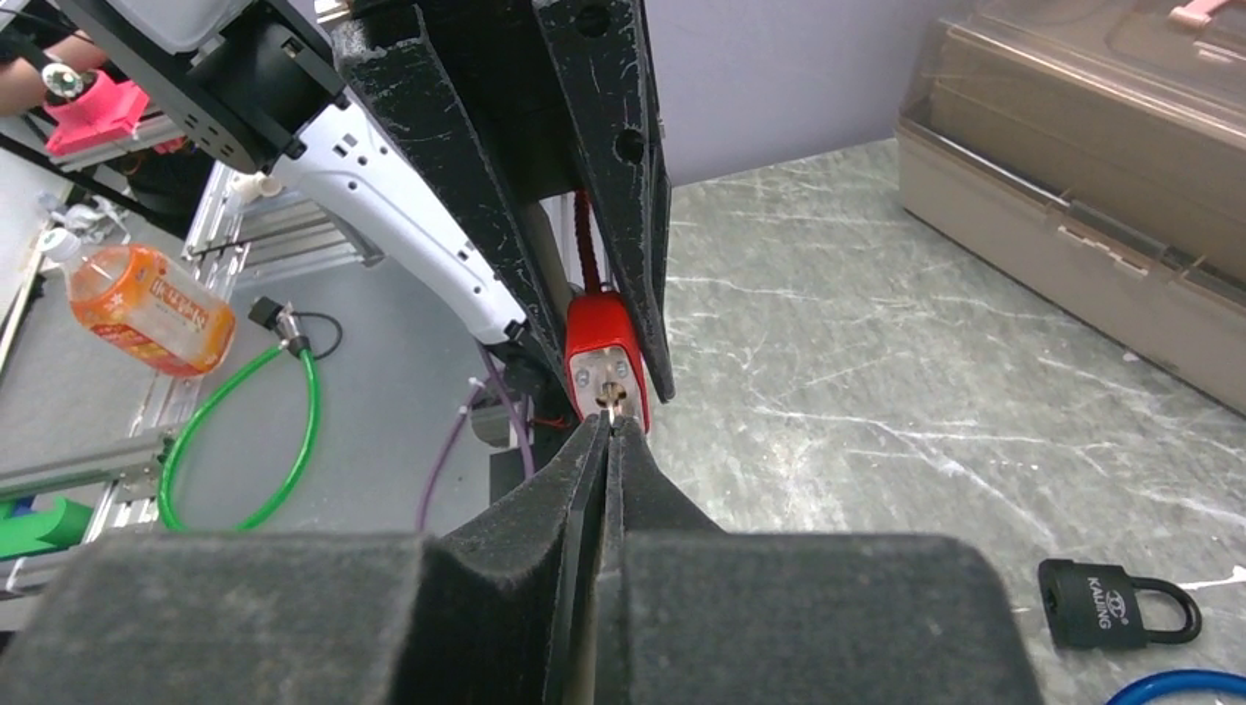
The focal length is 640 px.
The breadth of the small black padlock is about 5 cm.
